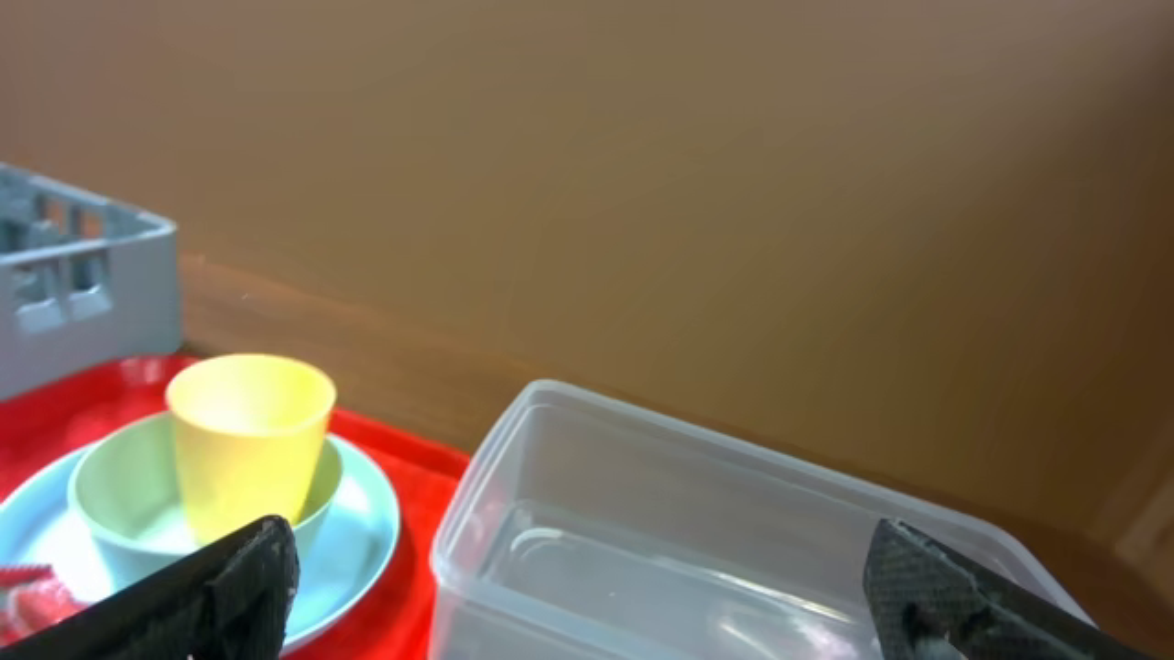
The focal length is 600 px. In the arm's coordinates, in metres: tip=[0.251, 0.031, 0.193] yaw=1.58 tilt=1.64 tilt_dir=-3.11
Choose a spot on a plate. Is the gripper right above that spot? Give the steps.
Plate: pixel (43, 528)
Spot straight below the gripper: below the image
Offset right in the image ≈ -0.222 m
Offset up in the image ≈ 0.158 m
Image right, in the arm's axes = (cos(yaw), sin(yaw)) = (cos(1.58), sin(1.58)) = (-0.009, 1.000)
Image up, in the arm's axes = (-sin(yaw), cos(yaw)) = (-1.000, -0.009)
Move = offset right × image right + offset up × image up = -0.222 × (-0.009, 1.000) + 0.158 × (-1.000, -0.009) = (-0.156, -0.223) m
New position = tip + move = (0.251, 0.031) + (-0.156, -0.223) = (0.095, -0.192) m
Length of the move = √((-0.156)² + (-0.223)²) = 0.272 m
Lined up (within 0.02 m)? 0.272 ≥ 0.02, so no
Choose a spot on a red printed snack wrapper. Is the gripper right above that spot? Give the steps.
Red printed snack wrapper: pixel (39, 604)
Spot straight below the gripper: below the image
Offset right in the image ≈ -0.172 m
Offset up in the image ≈ 0.099 m
Image right, in the arm's axes = (cos(yaw), sin(yaw)) = (cos(1.58), sin(1.58)) = (-0.009, 1.000)
Image up, in the arm's axes = (-sin(yaw), cos(yaw)) = (-1.000, -0.009)
Move = offset right × image right + offset up × image up = -0.172 × (-0.009, 1.000) + 0.099 × (-1.000, -0.009) = (-0.097, -0.173) m
New position = tip + move = (0.251, 0.031) + (-0.097, -0.173) = (0.154, -0.142) m
Length of the move = √((-0.097)² + (-0.173)²) = 0.198 m
Lined up (within 0.02 m)? 0.198 ≥ 0.02, so no
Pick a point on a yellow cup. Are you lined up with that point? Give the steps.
Yellow cup: pixel (250, 402)
Spot straight below the gripper: below the image
Offset right in the image ≈ -0.144 m
Offset up in the image ≈ 0.190 m
Image right, in the arm's axes = (cos(yaw), sin(yaw)) = (cos(1.58), sin(1.58)) = (-0.009, 1.000)
Image up, in the arm's axes = (-sin(yaw), cos(yaw)) = (-1.000, -0.009)
Move = offset right × image right + offset up × image up = -0.144 × (-0.009, 1.000) + 0.190 × (-1.000, -0.009) = (-0.189, -0.146) m
New position = tip + move = (0.251, 0.031) + (-0.189, -0.146) = (0.062, -0.115) m
Length of the move = √((-0.189)² + (-0.146)²) = 0.239 m
Lined up (within 0.02 m)? 0.239 ≥ 0.02, so no
